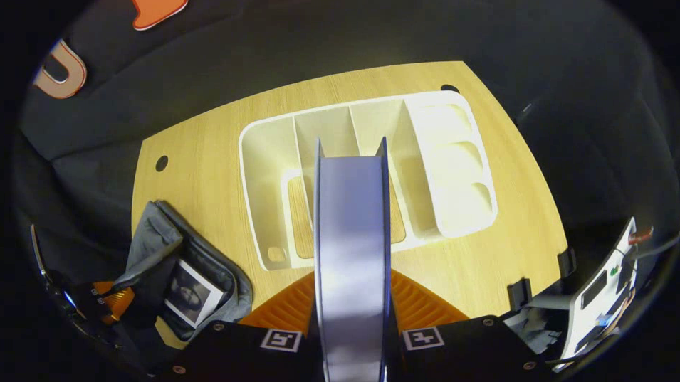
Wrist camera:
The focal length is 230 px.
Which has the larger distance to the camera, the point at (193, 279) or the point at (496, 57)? point at (496, 57)
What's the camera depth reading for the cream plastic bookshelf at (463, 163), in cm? 27.1
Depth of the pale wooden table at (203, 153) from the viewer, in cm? 51.7
